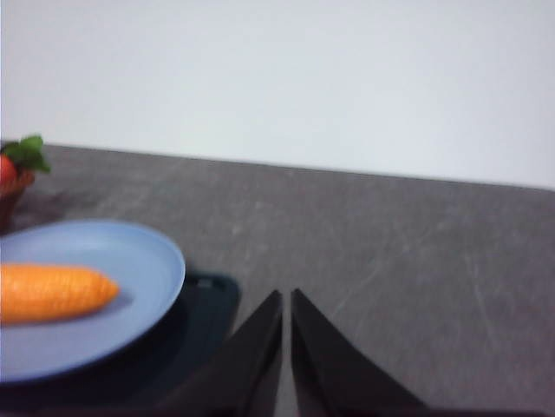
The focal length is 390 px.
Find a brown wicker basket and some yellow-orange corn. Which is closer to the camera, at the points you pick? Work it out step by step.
Brown wicker basket: at (12, 190), depth: about 41.8 cm
Yellow-orange corn: at (39, 293), depth: about 29.6 cm
Comparison: 29.6 < 41.8
Answer: yellow-orange corn
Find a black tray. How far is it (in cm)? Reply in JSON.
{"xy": [137, 377], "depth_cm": 27.6}
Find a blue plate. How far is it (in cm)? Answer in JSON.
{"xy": [137, 256], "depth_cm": 39.2}
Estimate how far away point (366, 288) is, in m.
0.396
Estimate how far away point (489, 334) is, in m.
0.348
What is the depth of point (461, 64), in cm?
62.6
